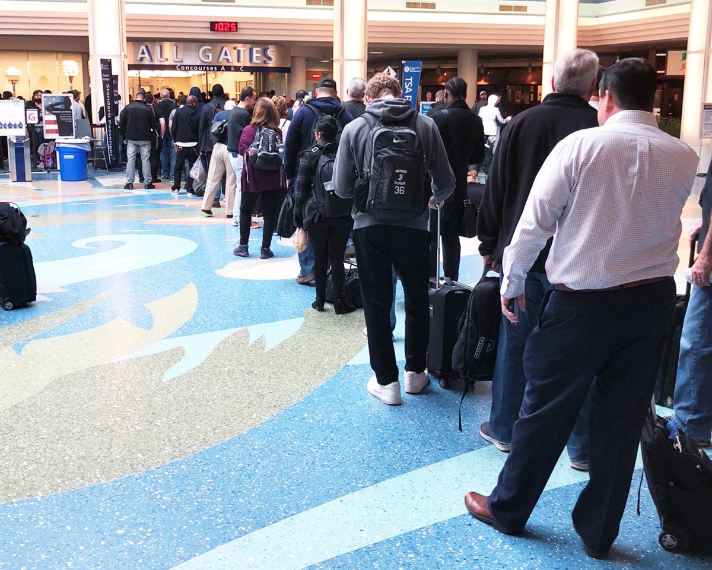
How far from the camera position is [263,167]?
279 inches

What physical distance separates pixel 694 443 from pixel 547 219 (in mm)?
1040

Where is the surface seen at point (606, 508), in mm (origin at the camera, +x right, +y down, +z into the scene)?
(836, 745, 2598)

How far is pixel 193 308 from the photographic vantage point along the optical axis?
5.91 meters

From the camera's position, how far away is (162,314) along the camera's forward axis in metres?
5.73

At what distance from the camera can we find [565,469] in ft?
11.2

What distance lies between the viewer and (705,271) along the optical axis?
3.29m

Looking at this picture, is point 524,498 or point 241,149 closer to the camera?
point 524,498

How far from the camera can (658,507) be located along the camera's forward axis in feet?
8.98

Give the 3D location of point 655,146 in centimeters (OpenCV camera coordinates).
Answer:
(91, -42, 235)

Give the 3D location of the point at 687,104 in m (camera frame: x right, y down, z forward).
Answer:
(8.71, -4.74, 20.42)

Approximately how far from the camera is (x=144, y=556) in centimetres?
270

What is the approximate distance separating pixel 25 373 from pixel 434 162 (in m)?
2.63

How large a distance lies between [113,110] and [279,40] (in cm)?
885

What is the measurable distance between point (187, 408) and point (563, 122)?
2.33m

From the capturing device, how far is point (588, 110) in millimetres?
3133

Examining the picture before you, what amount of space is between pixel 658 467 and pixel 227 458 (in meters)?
1.80

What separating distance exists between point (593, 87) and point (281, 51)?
25.1 metres

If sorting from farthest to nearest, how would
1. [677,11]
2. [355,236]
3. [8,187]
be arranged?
1. [677,11]
2. [8,187]
3. [355,236]

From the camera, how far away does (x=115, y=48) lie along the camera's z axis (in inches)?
747

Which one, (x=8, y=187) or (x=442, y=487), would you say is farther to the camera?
(x=8, y=187)

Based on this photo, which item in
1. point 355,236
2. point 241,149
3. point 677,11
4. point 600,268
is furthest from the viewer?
point 677,11

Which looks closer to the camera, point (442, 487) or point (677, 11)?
point (442, 487)
